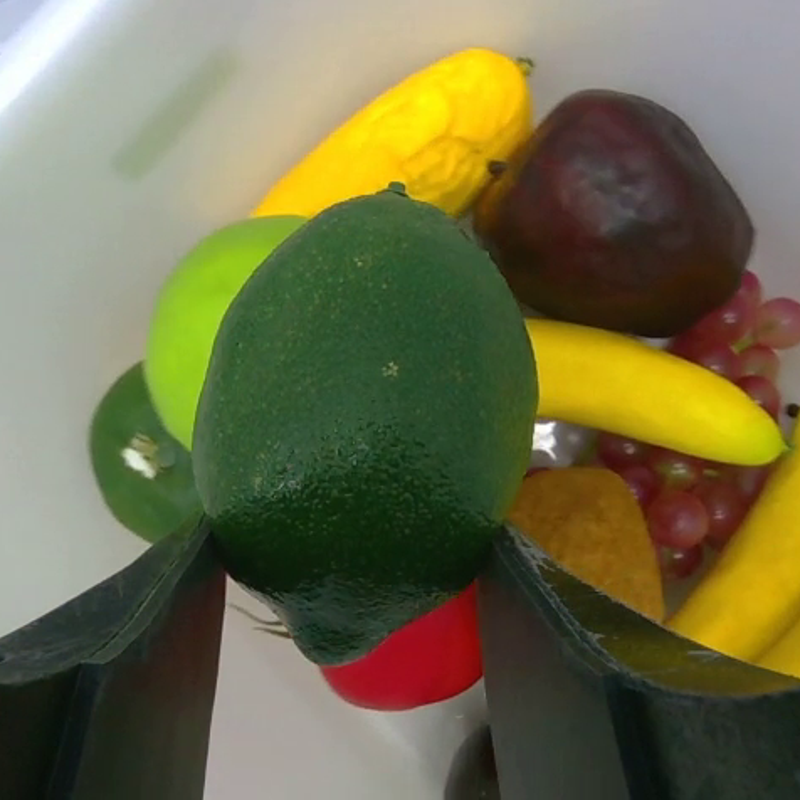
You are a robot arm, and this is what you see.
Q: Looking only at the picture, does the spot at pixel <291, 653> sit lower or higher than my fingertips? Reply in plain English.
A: In the picture, the spot at pixel <291, 653> appears lower than the fingertips.
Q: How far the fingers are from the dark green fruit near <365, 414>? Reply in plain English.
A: 4.2 centimeters in a straight line.
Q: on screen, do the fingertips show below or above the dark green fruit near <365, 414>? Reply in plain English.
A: In the photo, the fingertips are below the dark green fruit near <365, 414>.
